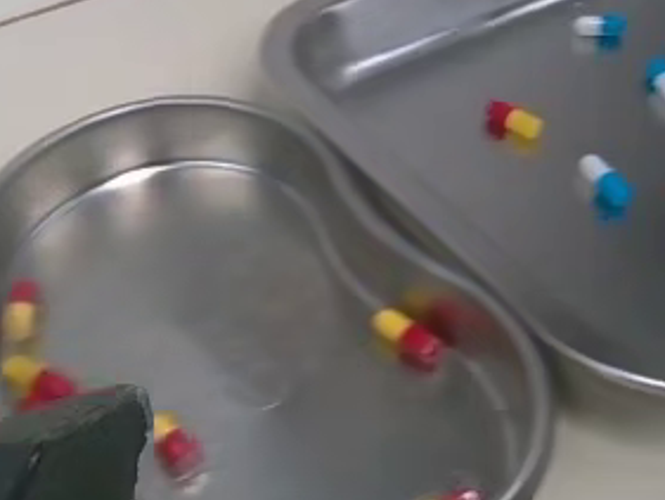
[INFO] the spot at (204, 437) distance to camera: 23 centimeters
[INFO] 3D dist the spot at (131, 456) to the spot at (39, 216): 20 centimeters
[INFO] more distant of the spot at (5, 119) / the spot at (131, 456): The spot at (5, 119)
